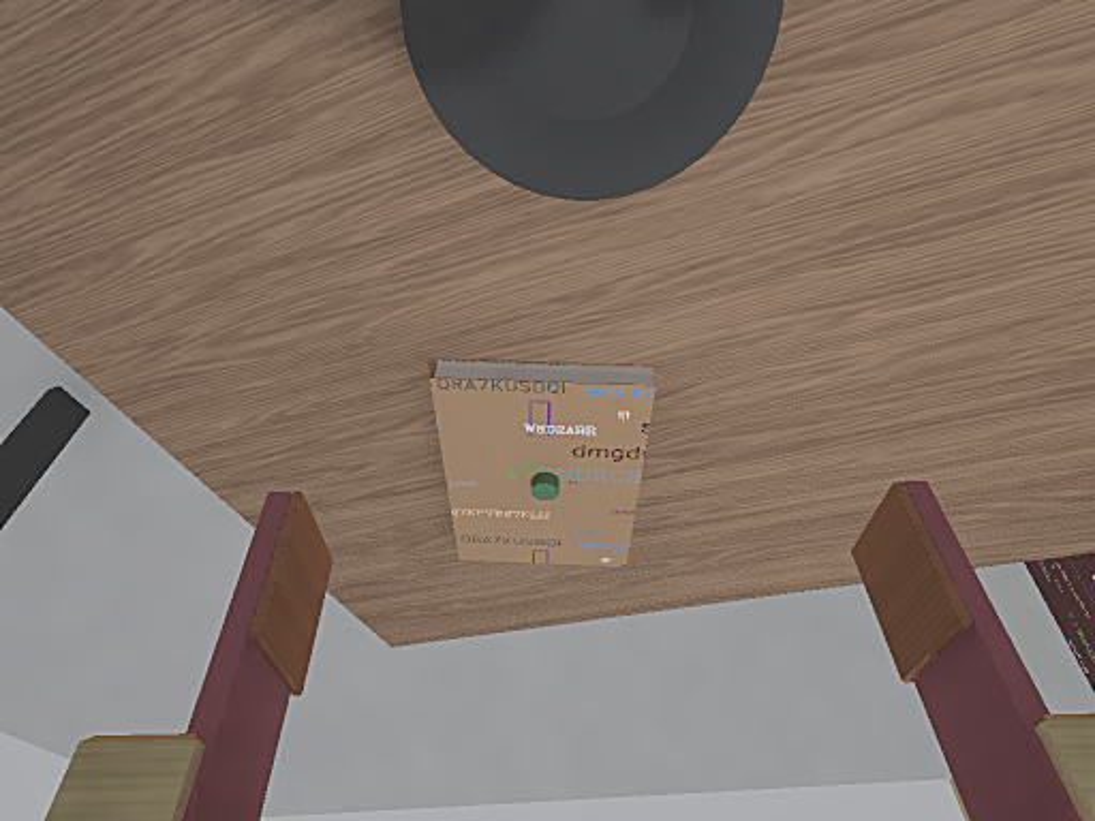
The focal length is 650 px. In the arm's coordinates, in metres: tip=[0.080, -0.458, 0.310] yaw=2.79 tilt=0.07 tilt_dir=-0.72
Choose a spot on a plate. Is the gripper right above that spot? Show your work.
Plate: at (589, 84)
Where the gripper would land: (592, 54)
Gap right in the image ≈ -0.002 m
Gap up in the image ≈ -0.013 m
Image right, in the arm's axes = (cos(yaw), sin(yaw)) = (cos(2.79), sin(2.79)) = (-0.939, 0.344)
Image up, in the arm's axes = (-sin(yaw), cos(yaw)) = (-0.344, -0.939)
Move = gap right × image right + gap up × image up = -0.002 × (-0.939, 0.344) + (-0.013) × (-0.344, -0.939) = (0.006, 0.012) m
New position = tip + move = (0.080, -0.458) + (0.006, 0.012) = (0.086, -0.446) m
Distance to move = √(0.006² + 0.012²) = 0.013 m
Lined up (within 0.02 m)? 0.013 < 0.02, so yes
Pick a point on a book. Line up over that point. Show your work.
Book: at (542, 435)
Where the gripper would land: (592, 54)
Gap right in the image ≈ -0.025 m
Gap up in the image ≈ -0.242 m
Image right, in the arm's axes = (cos(yaw), sin(yaw)) = (cos(2.79), sin(2.79)) = (-0.939, 0.344)
Image up, in the arm's axes = (-sin(yaw), cos(yaw)) = (-0.344, -0.939)
Move = gap right × image right + gap up × image up = -0.025 × (-0.939, 0.344) + (-0.242) × (-0.344, -0.939) = (0.107, 0.219) m
New position = tip + move = (0.080, -0.458) + (0.107, 0.219) = (0.187, -0.239) m
Distance to move = √(0.107² + 0.219²) = 0.244 m
Lined up to begin with (within 0.02 m)? 0.244 ≥ 0.02, so no
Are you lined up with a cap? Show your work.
Cap: at (544, 486)
Where the gripper would land: (592, 54)
Gap right in the image ≈ -0.024 m
Gap up in the image ≈ -0.286 m
Image right, in the arm's axes = (cos(yaw), sin(yaw)) = (cos(2.79), sin(2.79)) = (-0.939, 0.344)
Image up, in the arm's axes = (-sin(yaw), cos(yaw)) = (-0.344, -0.939)
Move = gap right × image right + gap up × image up = -0.024 × (-0.939, 0.344) + (-0.286) × (-0.344, -0.939) = (0.121, 0.260) m
New position = tip + move = (0.080, -0.458) + (0.121, 0.260) = (0.201, -0.198) m
Distance to move = √(0.121² + 0.260²) = 0.287 m
Lined up (within 0.02 m)? 0.287 ≥ 0.02, so no
